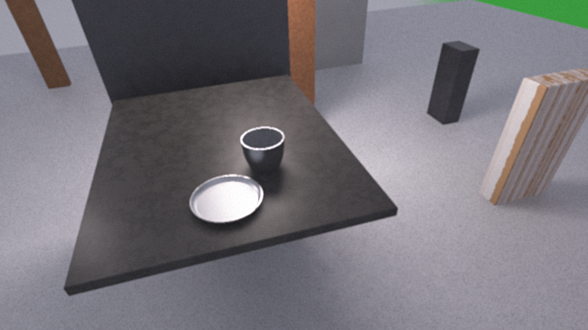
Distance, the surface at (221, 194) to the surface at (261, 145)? about 0.22 m
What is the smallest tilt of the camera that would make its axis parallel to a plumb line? about 55°
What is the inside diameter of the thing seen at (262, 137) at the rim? about 0.12 m
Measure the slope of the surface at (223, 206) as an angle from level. about 0°
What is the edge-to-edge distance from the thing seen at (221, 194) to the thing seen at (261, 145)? about 0.04 m
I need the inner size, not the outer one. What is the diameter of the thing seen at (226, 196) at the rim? about 0.18 m
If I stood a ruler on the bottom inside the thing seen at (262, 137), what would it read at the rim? about 0.08 m
